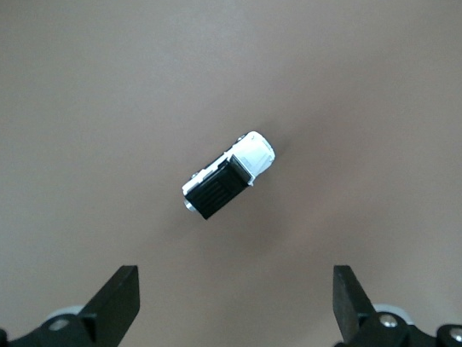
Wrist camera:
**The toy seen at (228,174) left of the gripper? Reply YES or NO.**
YES

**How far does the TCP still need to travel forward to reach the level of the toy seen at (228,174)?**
0.246 m

